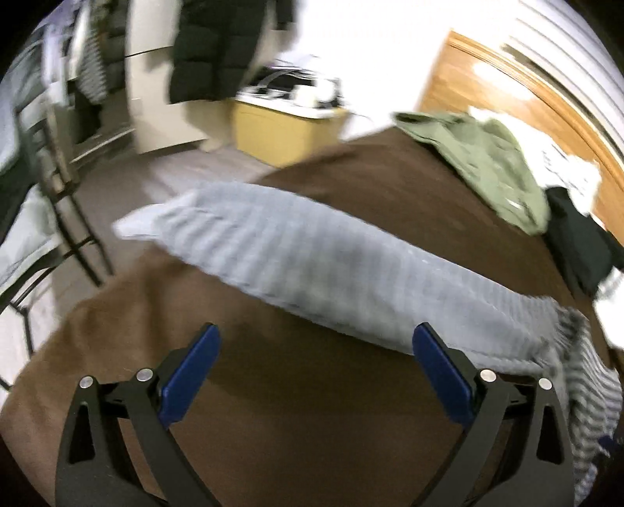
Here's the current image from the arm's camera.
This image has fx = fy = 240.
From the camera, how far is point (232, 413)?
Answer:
0.122 metres
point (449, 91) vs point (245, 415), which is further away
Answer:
point (449, 91)
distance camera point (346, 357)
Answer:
0.169 metres
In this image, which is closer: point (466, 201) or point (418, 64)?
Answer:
point (466, 201)
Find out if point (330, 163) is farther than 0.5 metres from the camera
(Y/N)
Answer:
N
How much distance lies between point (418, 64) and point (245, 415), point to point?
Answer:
1.139 metres
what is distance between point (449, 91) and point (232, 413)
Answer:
1.061 metres
